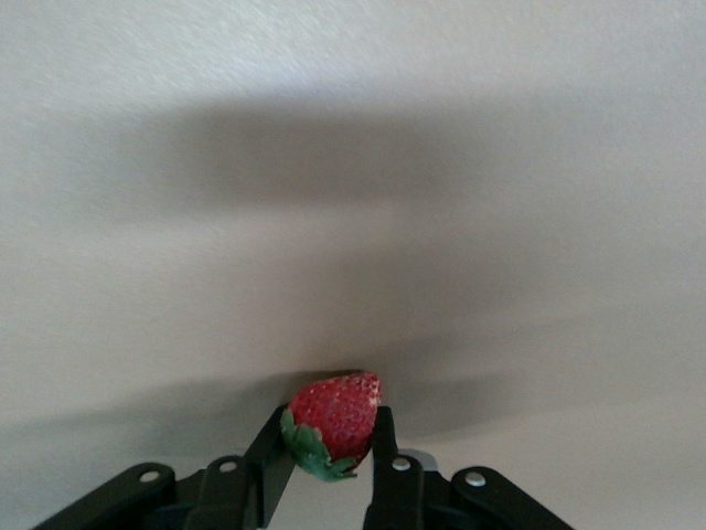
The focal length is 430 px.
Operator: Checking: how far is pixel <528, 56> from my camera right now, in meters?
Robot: 0.114
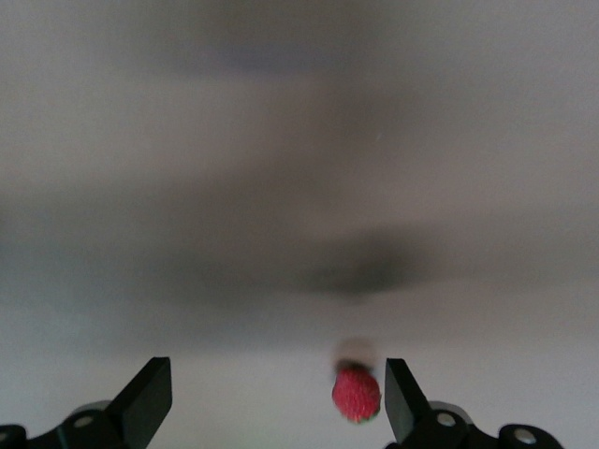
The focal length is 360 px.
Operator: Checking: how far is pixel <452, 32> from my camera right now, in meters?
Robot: 0.123
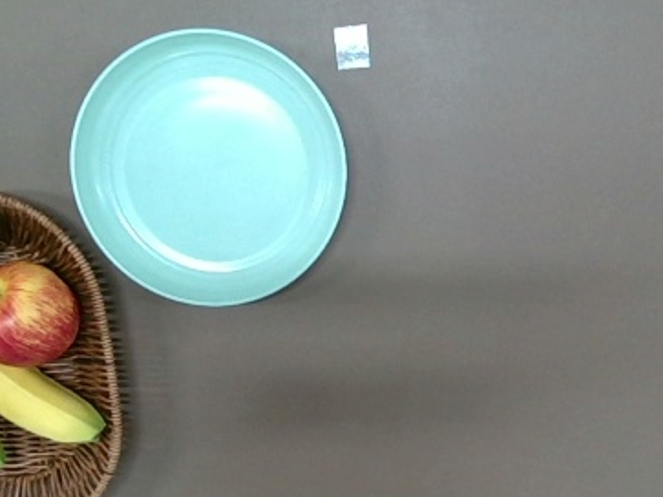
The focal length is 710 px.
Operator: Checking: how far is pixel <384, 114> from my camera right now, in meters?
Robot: 0.531
